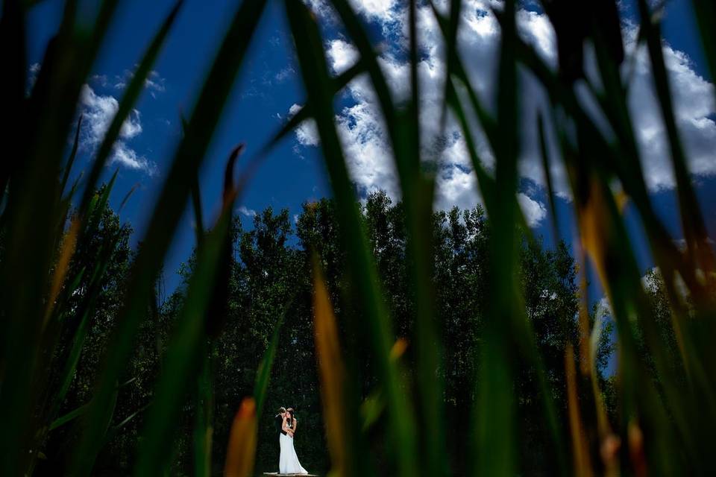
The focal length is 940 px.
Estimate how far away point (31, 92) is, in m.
0.948
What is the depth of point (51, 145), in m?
0.773
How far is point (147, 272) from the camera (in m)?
0.751
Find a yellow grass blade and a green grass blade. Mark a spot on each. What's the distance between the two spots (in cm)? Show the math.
Yellow grass blade: at (63, 266), depth ≈ 129.2 cm
Green grass blade: at (547, 177), depth ≈ 103.2 cm
Offset in the image plane ≈ 62.1 cm
Depth offset = 129.2 − 103.2 = 26.0 cm
Distance = √(offset in the image plane² + depth offset²) = √(62.1² + 26.0²) = 67.3 cm
